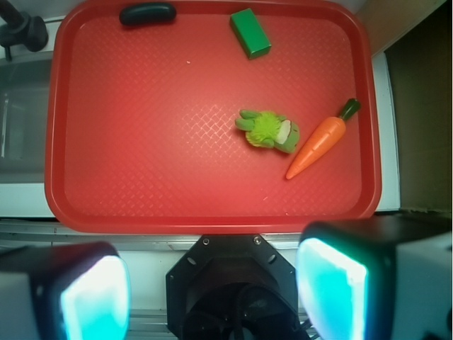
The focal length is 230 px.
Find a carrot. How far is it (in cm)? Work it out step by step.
Location: (318, 146)
Edges: (285, 176), (359, 102)
Apparent size = √((359 − 285)² + (176 − 102)²) = 105 px
True size ≈ 12.9 cm
Depth = focal length × true size ÷ apparent size = 230 × 12.9 ÷ 105 = 28.3 cm
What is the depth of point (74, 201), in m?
0.28
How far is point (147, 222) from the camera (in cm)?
27.6
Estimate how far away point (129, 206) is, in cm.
28.2
